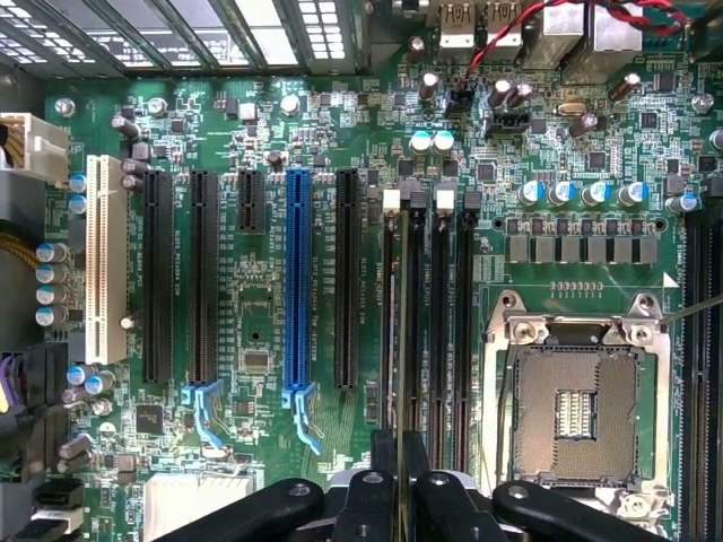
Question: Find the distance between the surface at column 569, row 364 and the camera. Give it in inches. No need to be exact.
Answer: 7 inches.

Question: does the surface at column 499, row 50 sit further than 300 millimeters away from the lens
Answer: No.

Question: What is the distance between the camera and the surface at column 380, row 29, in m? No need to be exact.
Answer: 0.18 meters.

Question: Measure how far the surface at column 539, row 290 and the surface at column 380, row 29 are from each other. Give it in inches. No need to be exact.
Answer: 5 inches.

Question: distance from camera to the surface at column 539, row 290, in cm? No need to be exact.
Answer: 19 centimeters.

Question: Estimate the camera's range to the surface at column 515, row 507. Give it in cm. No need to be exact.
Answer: 9 centimeters.

